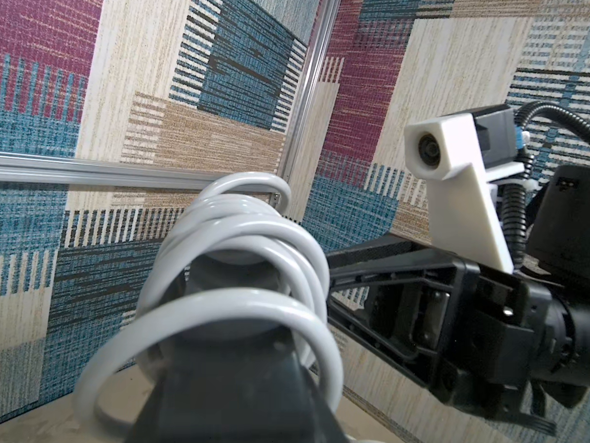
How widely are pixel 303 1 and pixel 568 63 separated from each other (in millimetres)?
505

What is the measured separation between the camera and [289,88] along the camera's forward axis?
2.662 feet

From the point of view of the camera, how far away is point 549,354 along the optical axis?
0.197 m

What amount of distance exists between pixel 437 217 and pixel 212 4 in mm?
513

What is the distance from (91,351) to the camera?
22.13 inches

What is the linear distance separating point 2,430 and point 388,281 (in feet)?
1.932

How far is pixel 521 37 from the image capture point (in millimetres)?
649

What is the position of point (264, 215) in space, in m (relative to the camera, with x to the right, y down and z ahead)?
(-0.010, -0.002, 0.100)

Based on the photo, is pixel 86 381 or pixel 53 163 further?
pixel 53 163

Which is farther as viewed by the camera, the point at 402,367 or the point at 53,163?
the point at 53,163

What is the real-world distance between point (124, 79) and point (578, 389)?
1.762 ft

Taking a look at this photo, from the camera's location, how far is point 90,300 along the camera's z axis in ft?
1.716

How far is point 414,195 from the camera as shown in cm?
75.3

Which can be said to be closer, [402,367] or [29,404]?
[402,367]

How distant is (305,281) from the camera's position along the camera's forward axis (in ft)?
0.335

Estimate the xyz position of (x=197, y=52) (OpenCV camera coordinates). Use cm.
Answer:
(-17.2, -27.8, 53.6)

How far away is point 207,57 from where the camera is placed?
0.558m

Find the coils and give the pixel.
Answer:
[240,263]
